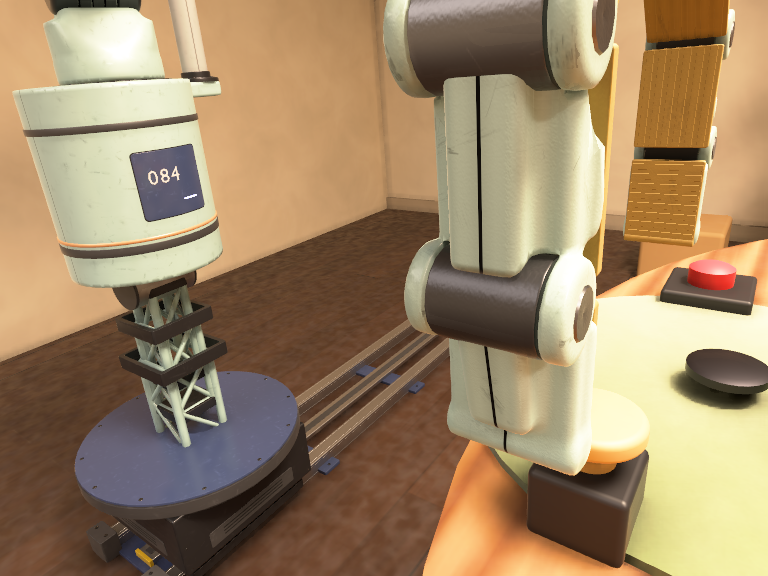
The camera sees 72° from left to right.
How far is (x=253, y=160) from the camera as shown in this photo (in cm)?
308.0

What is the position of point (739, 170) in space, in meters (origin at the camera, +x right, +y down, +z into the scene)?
(1.893, -0.626, 2.794)

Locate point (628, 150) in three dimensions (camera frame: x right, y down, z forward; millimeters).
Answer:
(1433, -806, 3076)

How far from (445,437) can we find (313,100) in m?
2.57

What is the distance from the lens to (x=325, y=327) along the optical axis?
2265 mm

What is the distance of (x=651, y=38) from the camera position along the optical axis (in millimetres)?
244

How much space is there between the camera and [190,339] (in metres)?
1.15

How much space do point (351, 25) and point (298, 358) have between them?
256.7 centimetres

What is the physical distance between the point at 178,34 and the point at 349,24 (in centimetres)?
279.2

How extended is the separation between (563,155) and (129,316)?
1.19m

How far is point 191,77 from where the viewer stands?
3.568 feet

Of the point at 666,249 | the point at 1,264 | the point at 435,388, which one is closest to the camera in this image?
the point at 435,388

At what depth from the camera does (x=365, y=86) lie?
3781 mm

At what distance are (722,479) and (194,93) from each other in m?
1.09

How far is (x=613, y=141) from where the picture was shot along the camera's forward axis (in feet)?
10.19

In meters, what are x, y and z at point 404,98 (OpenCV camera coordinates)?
(0.150, -1.382, 3.827)

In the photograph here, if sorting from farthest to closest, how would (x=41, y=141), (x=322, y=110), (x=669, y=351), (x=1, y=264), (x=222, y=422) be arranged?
(x=322, y=110) → (x=1, y=264) → (x=222, y=422) → (x=41, y=141) → (x=669, y=351)

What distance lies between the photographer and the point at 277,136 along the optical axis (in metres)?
3.20

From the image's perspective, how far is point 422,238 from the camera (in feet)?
11.12

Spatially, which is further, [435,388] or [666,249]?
[666,249]

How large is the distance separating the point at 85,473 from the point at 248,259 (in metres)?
2.16

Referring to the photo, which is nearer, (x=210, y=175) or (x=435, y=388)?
(x=435, y=388)

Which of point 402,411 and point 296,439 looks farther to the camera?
point 402,411
